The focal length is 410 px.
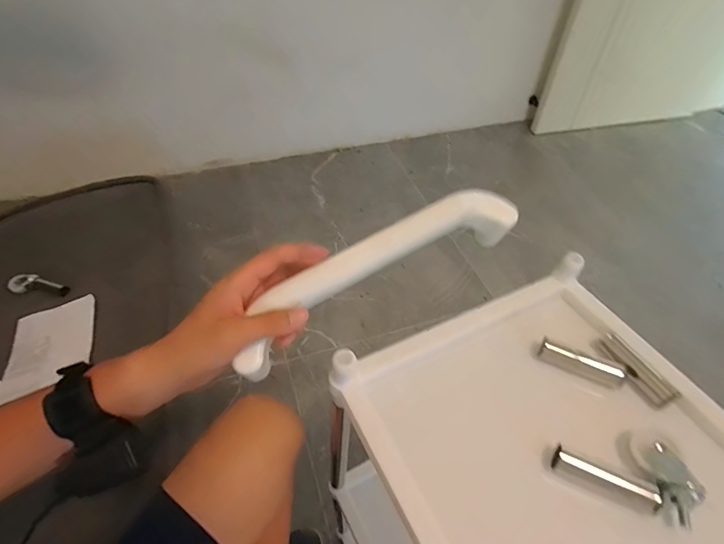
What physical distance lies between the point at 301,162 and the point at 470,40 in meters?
0.806

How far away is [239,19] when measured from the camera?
115.1cm

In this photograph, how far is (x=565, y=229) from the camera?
4.835 feet

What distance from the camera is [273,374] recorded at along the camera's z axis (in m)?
1.129

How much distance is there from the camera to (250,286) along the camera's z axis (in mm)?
340

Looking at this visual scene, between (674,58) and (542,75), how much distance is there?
0.487 m

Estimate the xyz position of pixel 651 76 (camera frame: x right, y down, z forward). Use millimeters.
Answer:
(1169, -788, 1669)

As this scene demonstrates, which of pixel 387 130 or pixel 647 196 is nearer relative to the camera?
pixel 647 196

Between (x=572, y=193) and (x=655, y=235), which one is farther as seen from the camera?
(x=572, y=193)

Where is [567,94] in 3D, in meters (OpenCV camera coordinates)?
(0.844, -0.731, 1.699)

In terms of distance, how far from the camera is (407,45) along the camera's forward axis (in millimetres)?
1509

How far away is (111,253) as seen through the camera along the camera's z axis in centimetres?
89.5

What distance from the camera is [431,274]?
4.453ft

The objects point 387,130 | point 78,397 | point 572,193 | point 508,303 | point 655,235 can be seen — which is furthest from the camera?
point 387,130

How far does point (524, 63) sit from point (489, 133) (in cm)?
31.6

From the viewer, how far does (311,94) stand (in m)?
1.507

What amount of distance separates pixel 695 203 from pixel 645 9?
28.43 inches

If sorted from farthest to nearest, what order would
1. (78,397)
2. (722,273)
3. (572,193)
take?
(572,193) → (722,273) → (78,397)

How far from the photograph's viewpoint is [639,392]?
38.3cm

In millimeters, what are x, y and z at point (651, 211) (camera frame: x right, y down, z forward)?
(999, -210, 1427)

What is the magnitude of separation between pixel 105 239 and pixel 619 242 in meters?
1.526

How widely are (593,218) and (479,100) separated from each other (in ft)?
2.327
